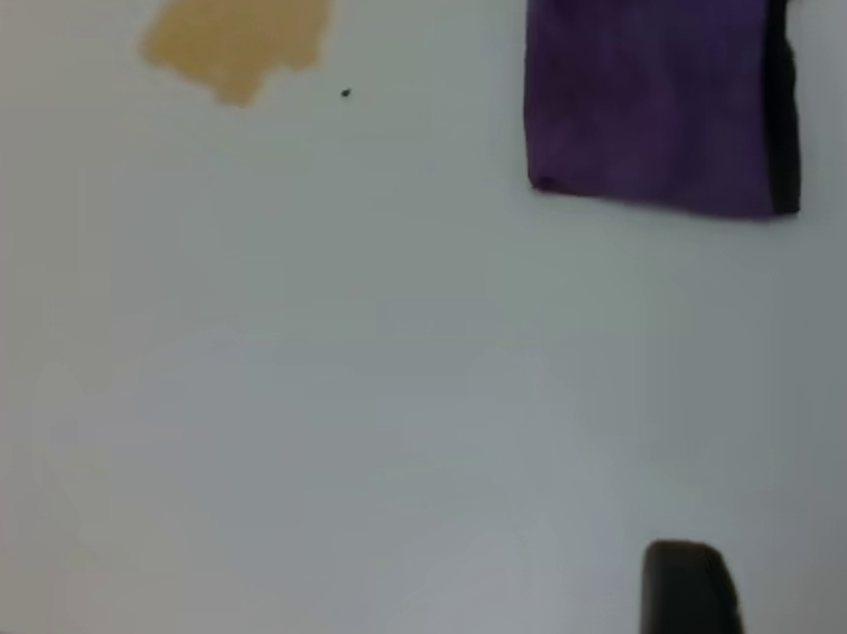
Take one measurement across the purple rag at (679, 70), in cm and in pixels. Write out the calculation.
True span ≈ 11.0 cm
Edges: (526, 64), (792, 75)
Apparent span = √((792 − 526)² + (75 − 64)²) = 266 px
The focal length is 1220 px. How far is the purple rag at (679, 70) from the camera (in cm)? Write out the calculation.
Depth = focal length × true span / apparent span = 1220 × 11.0 / 266 = 50.5 cm
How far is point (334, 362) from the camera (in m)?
0.480
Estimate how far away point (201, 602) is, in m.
0.450
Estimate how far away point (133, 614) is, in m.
0.450
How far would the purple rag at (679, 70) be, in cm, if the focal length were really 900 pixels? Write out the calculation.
Depth = focal length × true span / apparent span = 900 × 11.0 / 266 = 37.2 cm
